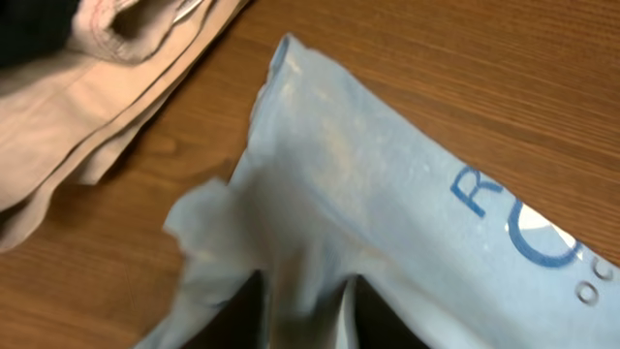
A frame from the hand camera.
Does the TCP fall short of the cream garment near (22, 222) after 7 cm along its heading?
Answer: no
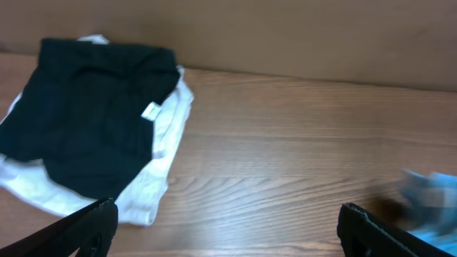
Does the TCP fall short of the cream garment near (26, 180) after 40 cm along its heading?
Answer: no
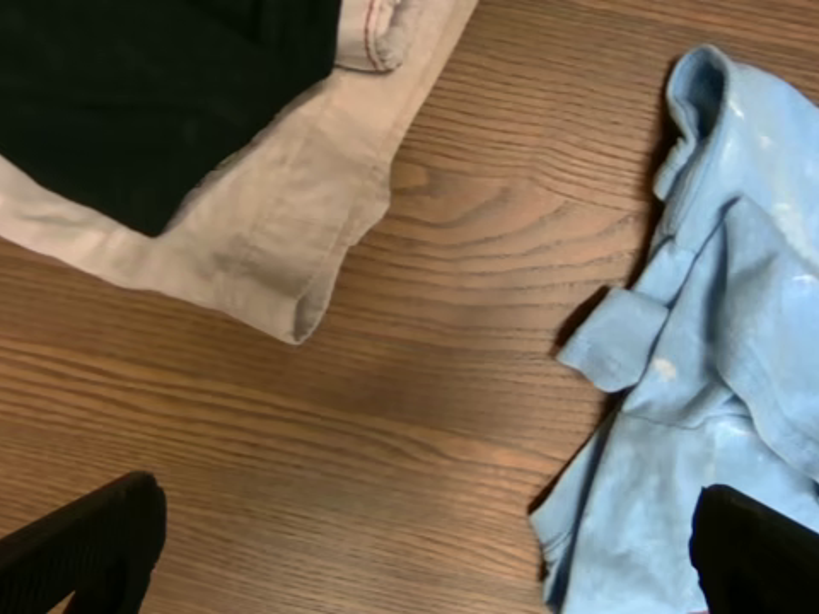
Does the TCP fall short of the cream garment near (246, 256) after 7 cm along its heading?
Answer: yes
